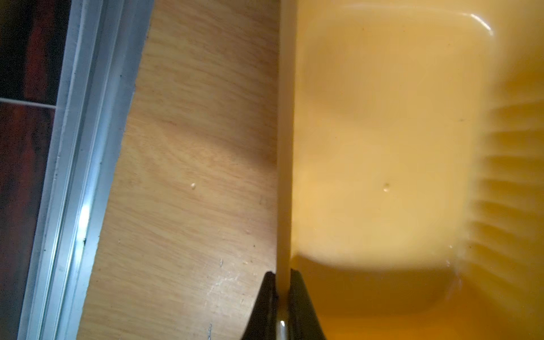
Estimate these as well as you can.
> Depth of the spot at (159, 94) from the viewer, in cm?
12.5 centimetres
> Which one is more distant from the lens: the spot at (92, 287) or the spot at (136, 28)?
the spot at (92, 287)
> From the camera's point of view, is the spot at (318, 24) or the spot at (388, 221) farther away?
the spot at (388, 221)
